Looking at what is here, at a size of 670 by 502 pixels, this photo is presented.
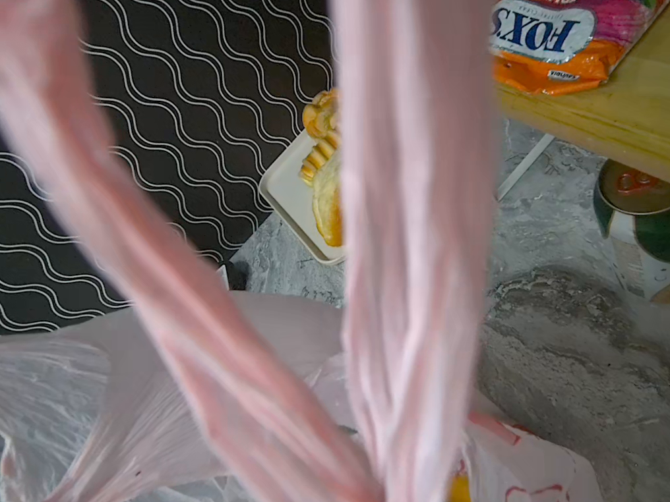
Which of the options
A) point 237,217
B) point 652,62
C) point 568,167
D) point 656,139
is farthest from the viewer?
point 237,217

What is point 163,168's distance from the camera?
2.133 ft

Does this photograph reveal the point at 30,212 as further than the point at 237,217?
No

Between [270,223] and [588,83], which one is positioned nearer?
[588,83]

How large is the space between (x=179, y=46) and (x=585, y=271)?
54.5 cm

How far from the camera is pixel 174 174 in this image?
0.661 metres

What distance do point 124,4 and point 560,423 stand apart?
2.028ft

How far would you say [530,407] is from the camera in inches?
13.44

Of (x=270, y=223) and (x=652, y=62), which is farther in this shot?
(x=270, y=223)

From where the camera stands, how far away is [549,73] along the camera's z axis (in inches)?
10.18

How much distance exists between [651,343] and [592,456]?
90 millimetres

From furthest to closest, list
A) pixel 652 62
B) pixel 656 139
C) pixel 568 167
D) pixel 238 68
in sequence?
1. pixel 238 68
2. pixel 568 167
3. pixel 652 62
4. pixel 656 139

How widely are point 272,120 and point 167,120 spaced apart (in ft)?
0.486

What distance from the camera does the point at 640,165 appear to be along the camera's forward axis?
0.217 m

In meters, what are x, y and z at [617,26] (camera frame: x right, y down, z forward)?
(0.164, -0.122, 0.232)

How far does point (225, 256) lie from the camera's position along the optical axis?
2.482 ft

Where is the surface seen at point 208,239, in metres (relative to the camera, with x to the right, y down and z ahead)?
(-0.197, -0.019, 0.730)

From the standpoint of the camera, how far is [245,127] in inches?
26.65

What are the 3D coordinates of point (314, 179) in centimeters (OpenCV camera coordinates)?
(-2.3, -8.7, 56.6)

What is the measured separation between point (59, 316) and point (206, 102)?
35.0cm

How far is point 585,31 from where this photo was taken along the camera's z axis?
0.794 feet

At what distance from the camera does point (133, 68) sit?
22.76 inches

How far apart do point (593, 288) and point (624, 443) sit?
0.375 ft
